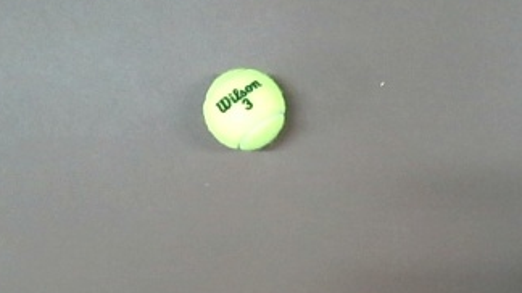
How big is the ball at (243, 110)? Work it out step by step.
Physical size ≈ 6.7 cm
Edge pixels: (203, 110), (284, 110)
Size in the image = 284 − 203 = 81 px
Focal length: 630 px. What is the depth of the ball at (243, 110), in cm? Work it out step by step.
Depth = focal length × physical size / size in the image = 630 × 6.7 / 81 = 52.1 cm
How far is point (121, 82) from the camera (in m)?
0.568
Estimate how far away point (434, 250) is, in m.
0.591
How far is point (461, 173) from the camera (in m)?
0.577
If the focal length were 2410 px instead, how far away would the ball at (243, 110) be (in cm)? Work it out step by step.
Depth = focal length × physical size / size in the image = 2410 × 6.7 / 81 = 199.3 cm
